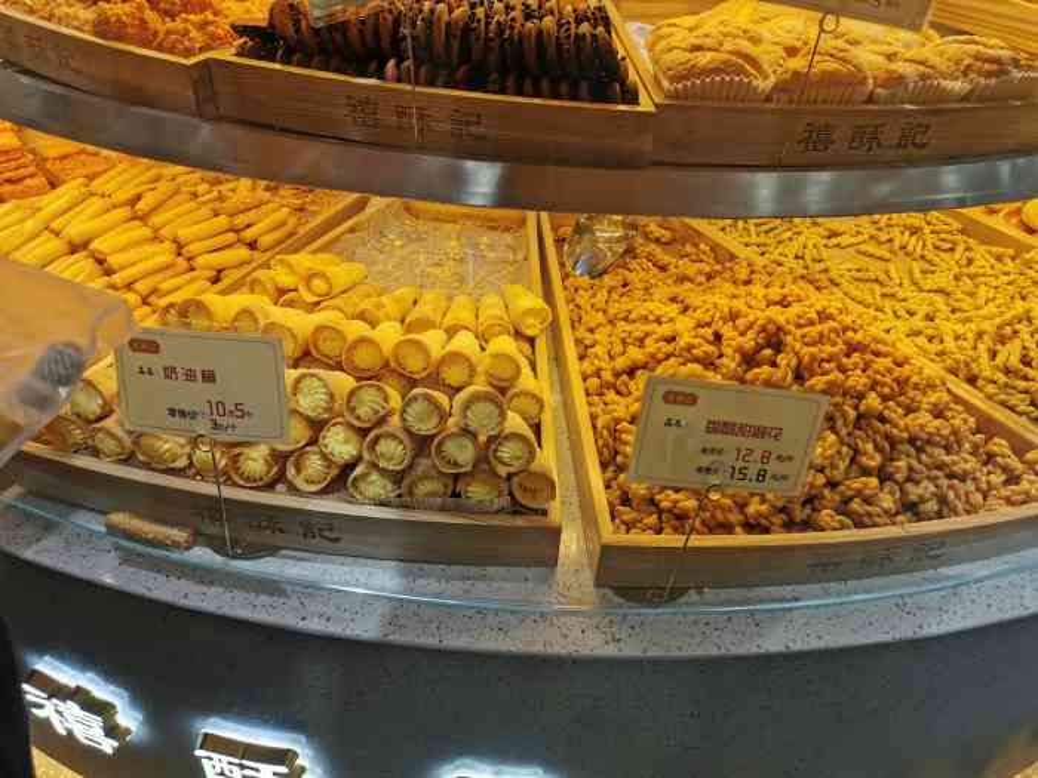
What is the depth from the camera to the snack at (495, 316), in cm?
97.6
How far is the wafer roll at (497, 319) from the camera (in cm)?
97.6
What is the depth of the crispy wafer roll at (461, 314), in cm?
97.1
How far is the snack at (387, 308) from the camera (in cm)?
99.6
